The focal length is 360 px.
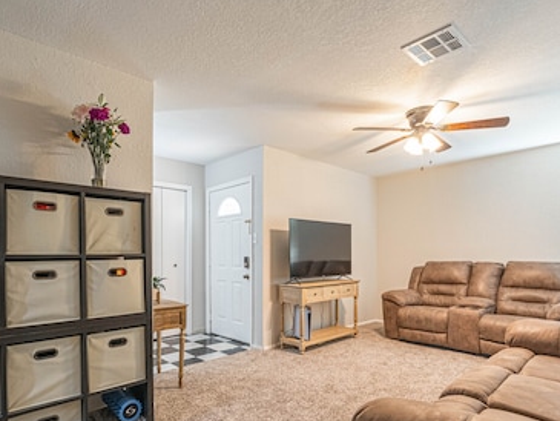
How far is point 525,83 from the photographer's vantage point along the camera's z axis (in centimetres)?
285

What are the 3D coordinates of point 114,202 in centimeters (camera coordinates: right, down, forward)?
(-98, -3, 207)

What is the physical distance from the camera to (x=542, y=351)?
7.41ft

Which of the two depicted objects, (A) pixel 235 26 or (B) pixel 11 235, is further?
(A) pixel 235 26

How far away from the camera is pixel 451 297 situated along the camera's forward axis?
180 inches

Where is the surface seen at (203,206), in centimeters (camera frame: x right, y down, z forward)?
(-110, -1, 502)

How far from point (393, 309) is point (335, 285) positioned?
35.2 inches

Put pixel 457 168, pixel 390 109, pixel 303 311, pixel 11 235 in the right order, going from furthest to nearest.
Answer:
pixel 457 168
pixel 303 311
pixel 390 109
pixel 11 235

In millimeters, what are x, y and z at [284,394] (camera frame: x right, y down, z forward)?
(32, 1501, 2716)

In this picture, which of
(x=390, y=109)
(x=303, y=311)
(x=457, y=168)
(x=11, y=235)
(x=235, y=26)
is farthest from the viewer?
(x=457, y=168)

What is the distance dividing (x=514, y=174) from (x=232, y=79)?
3.96m

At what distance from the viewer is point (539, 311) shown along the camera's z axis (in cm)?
390

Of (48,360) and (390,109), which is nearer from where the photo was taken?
(48,360)

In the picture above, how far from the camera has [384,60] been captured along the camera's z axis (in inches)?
97.7

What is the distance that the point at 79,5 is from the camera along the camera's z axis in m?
1.89

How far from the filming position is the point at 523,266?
431cm

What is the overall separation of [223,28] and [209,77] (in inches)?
22.5

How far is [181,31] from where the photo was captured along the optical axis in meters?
2.12

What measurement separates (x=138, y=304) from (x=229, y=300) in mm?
2539

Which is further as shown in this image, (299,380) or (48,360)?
(299,380)

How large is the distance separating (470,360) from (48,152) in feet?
13.8

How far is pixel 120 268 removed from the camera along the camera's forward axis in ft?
6.64

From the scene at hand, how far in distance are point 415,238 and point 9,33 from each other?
5.17m
